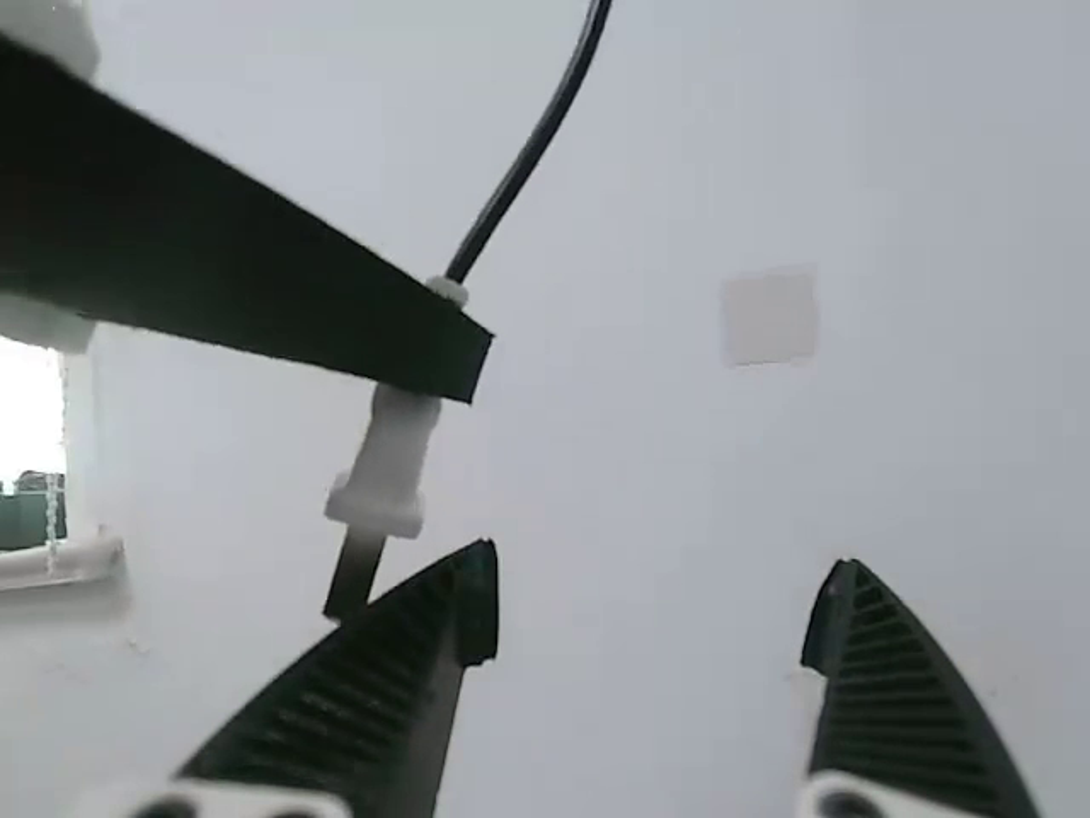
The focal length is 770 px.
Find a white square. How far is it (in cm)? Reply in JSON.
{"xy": [770, 307], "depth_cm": 45.9}
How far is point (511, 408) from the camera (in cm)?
51.9
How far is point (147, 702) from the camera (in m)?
0.640
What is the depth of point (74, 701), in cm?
66.9
